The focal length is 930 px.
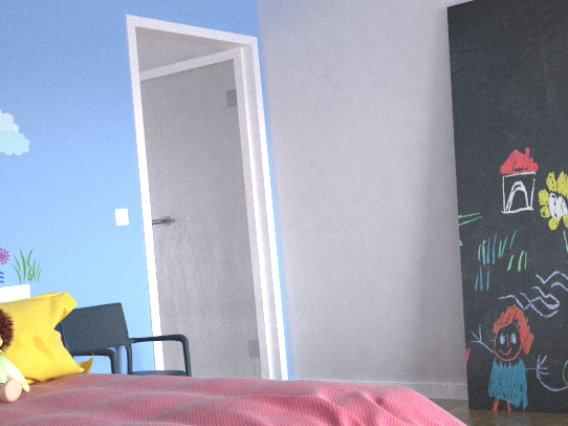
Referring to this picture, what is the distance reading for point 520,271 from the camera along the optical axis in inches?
173

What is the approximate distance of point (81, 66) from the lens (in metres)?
4.51

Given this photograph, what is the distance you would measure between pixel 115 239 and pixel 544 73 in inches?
87.3

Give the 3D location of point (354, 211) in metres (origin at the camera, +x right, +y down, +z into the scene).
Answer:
(0.40, -0.01, 5.20)

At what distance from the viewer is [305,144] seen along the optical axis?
5398 millimetres

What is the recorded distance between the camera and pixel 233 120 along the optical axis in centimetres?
559

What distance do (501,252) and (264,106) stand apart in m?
1.80

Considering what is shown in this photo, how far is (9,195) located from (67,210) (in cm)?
32

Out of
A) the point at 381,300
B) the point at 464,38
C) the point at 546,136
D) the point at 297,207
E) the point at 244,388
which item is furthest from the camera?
the point at 297,207

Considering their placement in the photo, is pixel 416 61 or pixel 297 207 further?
pixel 297 207

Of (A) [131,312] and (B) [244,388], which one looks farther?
(A) [131,312]

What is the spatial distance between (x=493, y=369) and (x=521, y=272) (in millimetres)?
490

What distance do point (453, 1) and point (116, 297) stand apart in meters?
2.27

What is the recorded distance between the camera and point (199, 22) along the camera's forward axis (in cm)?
519

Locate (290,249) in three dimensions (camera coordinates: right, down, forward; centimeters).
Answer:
(4, 21, 549)

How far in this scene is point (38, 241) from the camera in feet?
13.9

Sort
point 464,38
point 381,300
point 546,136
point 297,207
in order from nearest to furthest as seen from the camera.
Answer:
point 546,136
point 464,38
point 381,300
point 297,207

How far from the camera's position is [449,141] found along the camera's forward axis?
189 inches

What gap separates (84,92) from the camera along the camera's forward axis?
14.8 ft

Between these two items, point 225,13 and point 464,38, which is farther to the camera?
point 225,13

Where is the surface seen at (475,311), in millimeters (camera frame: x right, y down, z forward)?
(933, 478, 4541)

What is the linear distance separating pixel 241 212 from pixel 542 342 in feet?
6.61

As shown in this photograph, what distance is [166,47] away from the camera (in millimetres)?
6101
